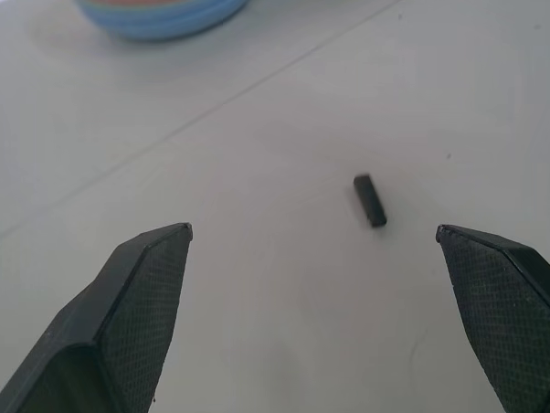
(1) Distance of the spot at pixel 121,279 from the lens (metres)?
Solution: About 0.067 metres
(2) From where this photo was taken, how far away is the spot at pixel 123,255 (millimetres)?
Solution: About 74 millimetres
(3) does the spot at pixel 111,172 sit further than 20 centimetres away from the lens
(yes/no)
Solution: Yes
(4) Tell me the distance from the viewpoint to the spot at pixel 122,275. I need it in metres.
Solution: About 0.068 metres
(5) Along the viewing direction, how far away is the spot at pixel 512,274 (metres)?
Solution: About 0.070 metres
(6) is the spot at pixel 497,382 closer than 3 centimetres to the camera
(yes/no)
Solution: No
